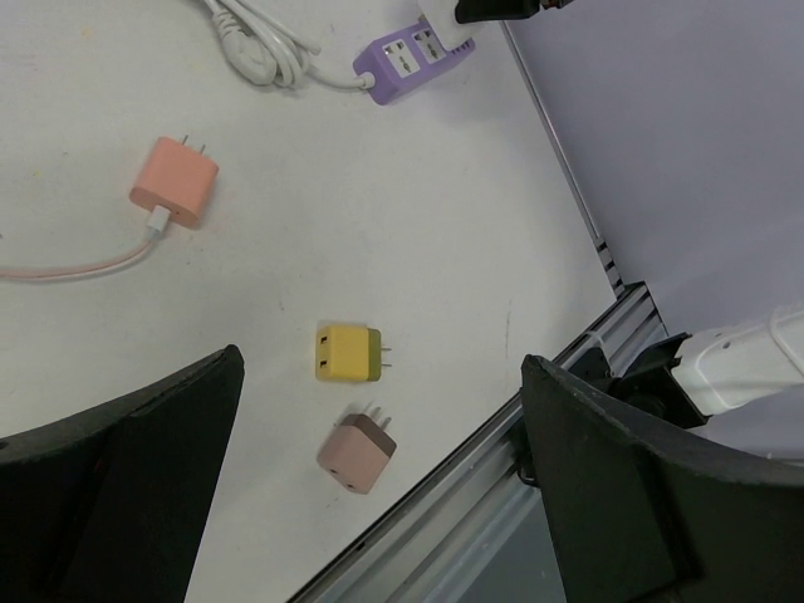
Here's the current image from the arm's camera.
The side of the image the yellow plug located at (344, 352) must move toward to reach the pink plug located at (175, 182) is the left.
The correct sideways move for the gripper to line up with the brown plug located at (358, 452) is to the left.
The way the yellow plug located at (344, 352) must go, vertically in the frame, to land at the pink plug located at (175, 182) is up.
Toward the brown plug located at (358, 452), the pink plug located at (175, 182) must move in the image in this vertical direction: down.
